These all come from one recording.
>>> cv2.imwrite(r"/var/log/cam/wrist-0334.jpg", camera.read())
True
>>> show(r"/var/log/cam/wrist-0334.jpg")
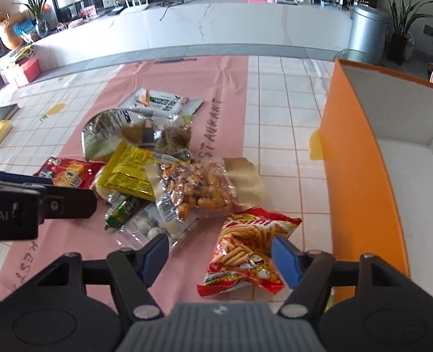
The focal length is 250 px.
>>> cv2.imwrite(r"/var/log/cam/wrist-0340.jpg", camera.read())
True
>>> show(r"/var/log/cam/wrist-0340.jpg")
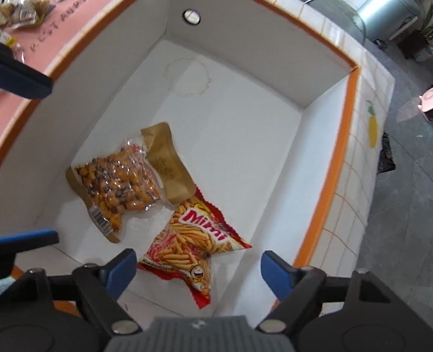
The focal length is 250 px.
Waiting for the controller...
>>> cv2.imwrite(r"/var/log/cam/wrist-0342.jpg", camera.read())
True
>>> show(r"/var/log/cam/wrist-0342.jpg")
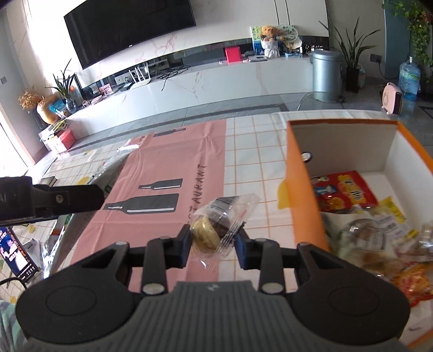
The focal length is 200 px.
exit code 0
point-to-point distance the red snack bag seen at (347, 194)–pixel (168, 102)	167 cm
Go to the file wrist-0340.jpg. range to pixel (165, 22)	25 cm
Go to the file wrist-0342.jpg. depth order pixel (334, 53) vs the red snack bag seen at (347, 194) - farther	Pixel (334, 53)
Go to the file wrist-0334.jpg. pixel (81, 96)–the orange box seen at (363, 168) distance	53 cm
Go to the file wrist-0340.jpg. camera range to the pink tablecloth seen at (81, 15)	26 cm
